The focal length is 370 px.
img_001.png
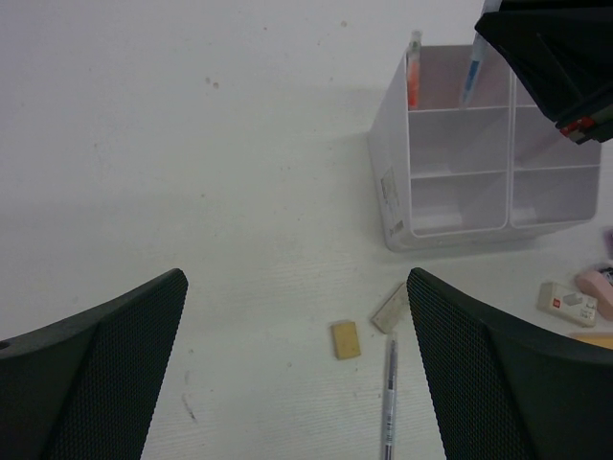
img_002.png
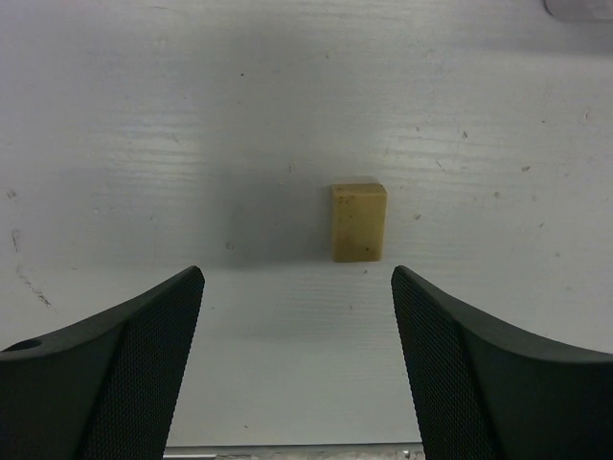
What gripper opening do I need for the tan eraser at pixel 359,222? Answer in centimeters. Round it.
The estimated width of the tan eraser at pixel 359,222 is 2 cm.

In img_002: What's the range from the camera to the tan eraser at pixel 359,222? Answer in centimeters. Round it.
The depth of the tan eraser at pixel 359,222 is 16 cm.

